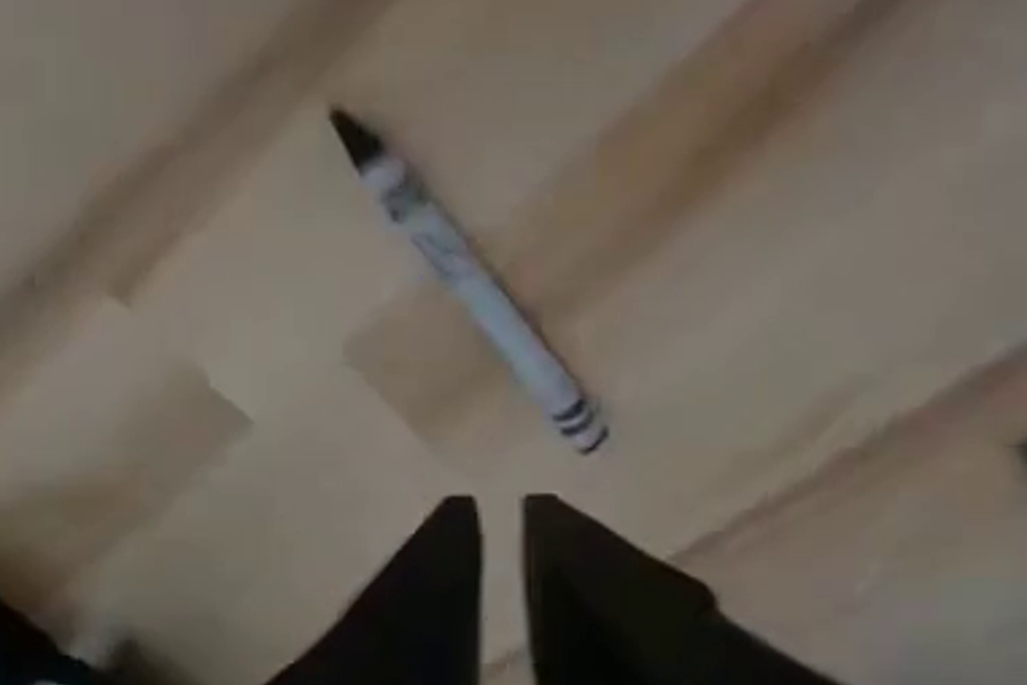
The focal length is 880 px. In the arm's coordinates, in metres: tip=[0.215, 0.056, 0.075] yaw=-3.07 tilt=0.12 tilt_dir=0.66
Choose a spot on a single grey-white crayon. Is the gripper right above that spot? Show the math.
Single grey-white crayon: pixel (464, 284)
Going straight down, the gripper lands at: (517, 309)
Offset right in the image: about -0.011 m
Offset up in the image: about 0.005 m
Image right, in the arm's axes = (cos(yaw), sin(yaw)) = (cos(-3.07), sin(-3.07)) = (-0.997, -0.072)
Image up, in the arm's axes = (-sin(yaw), cos(yaw)) = (0.072, -0.997)
Move = offset right * image right + offset up * image up = -0.011 * (-0.997, -0.072) + 0.005 * (0.072, -0.997) = (0.011, -0.004) m
Target = tip + move = (0.215, 0.056) + (0.011, -0.004) = (0.226, 0.052) m
Length of the move = sqrt(0.011^2 + (-0.004)^2) = 0.012 m
Lined up (within 0.02 m)? 0.012 < 0.02, so yes
